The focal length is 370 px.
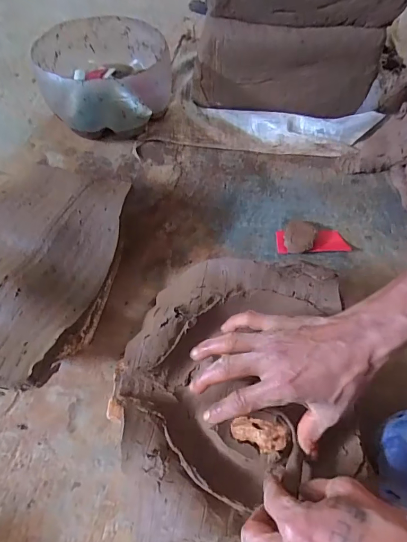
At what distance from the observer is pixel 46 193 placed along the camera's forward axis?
54.2 cm

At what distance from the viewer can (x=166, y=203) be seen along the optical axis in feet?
2.075

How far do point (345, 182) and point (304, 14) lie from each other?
27.6 centimetres

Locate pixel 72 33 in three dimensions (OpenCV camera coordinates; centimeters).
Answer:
(-25.4, -46.0, 71.8)

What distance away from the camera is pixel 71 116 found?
2.160ft

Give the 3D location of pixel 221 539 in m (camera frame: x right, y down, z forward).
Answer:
(0.016, 0.235, 0.325)

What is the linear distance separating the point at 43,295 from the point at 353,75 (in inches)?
25.22

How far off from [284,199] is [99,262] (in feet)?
1.097

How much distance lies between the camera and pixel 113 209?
0.528m

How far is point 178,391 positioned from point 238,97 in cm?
58.2

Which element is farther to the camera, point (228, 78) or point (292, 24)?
point (228, 78)

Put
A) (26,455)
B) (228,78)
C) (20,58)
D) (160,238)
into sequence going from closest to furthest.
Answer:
(26,455) → (160,238) → (228,78) → (20,58)

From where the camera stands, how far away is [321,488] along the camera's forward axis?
0.308 meters

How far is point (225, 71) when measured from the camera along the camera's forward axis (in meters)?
0.685

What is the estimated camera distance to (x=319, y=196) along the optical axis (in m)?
0.644

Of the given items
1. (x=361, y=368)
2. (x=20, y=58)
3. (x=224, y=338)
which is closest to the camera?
(x=361, y=368)

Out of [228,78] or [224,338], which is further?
[228,78]

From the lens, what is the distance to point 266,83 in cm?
69.4

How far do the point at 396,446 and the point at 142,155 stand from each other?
0.591m

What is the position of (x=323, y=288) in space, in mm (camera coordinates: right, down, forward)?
(147, 21, 456)

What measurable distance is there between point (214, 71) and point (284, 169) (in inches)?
8.76

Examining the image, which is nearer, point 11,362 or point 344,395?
point 344,395

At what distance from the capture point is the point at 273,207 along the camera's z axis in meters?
0.632
